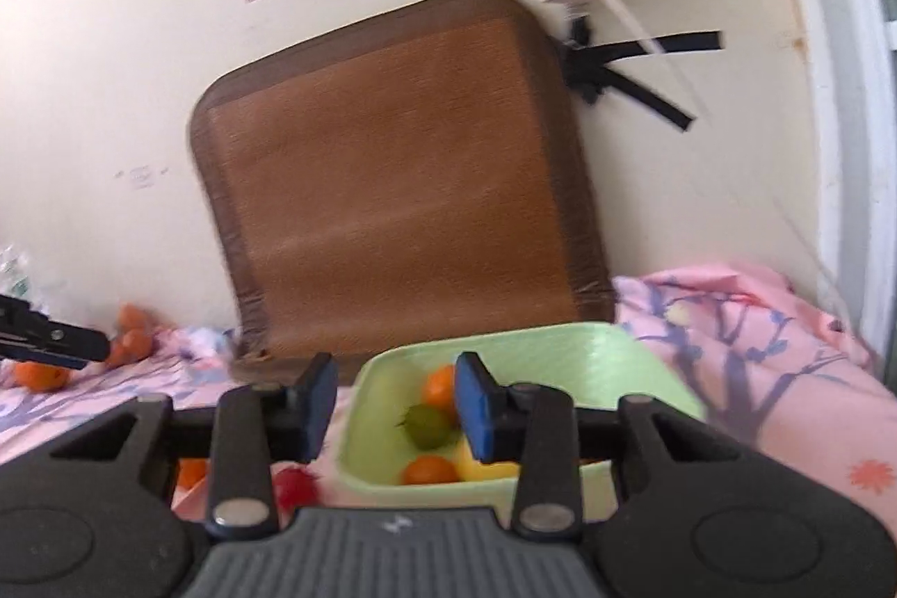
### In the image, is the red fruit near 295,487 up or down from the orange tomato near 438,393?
down

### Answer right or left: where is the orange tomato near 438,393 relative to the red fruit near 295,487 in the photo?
right

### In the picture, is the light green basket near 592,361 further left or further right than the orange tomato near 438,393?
right

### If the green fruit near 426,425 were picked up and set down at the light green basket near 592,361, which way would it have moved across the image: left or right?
right

